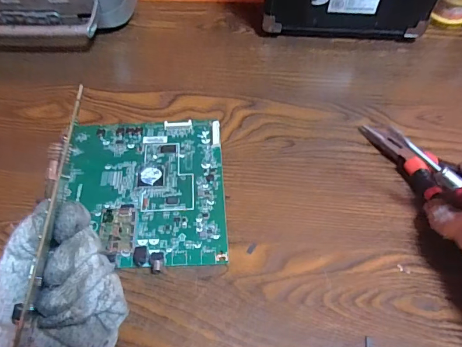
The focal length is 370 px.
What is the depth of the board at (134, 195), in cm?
39.1
